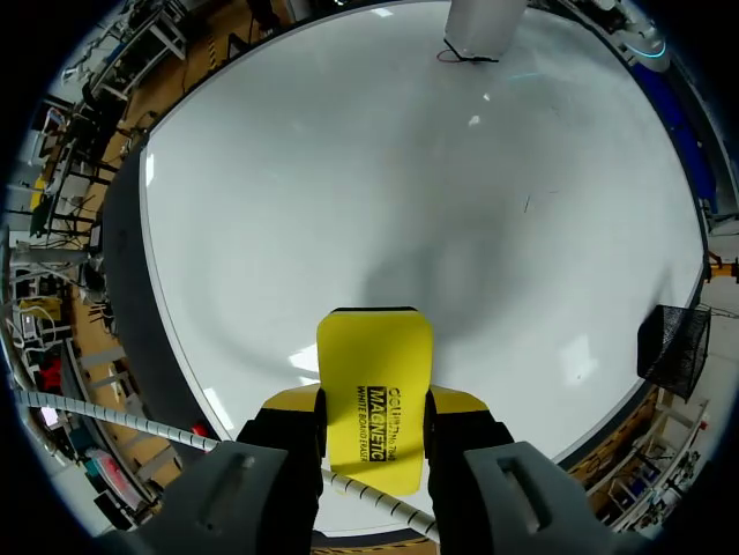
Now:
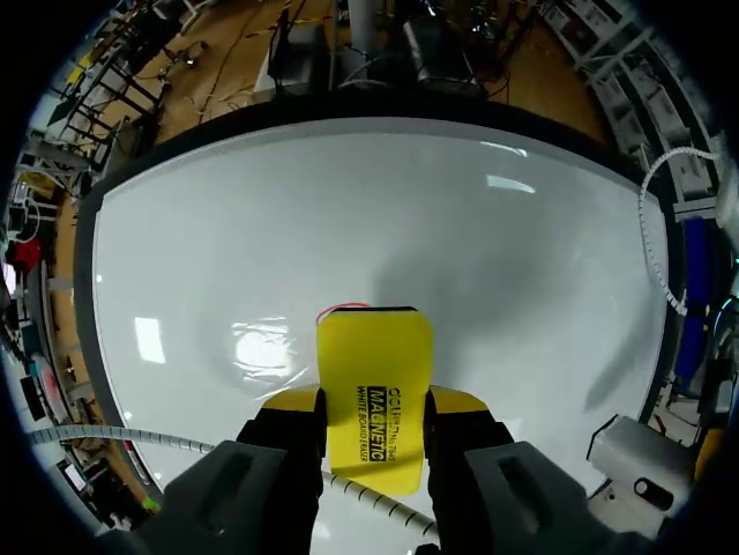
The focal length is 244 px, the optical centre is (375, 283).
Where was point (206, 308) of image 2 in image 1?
[337, 83]
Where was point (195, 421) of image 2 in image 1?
[340, 214]
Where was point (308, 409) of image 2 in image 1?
on the gripper
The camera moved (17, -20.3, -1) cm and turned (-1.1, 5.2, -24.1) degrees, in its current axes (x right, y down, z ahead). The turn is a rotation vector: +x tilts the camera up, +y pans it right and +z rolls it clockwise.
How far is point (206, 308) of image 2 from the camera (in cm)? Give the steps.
Match in image 1: (337, 83)
Lens distortion: too large to triangulate
Depth ≈ 16.7 cm
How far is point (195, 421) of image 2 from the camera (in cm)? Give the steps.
Match in image 1: (340, 214)
Lens distortion: too large to triangulate
Depth ≈ 17.0 cm
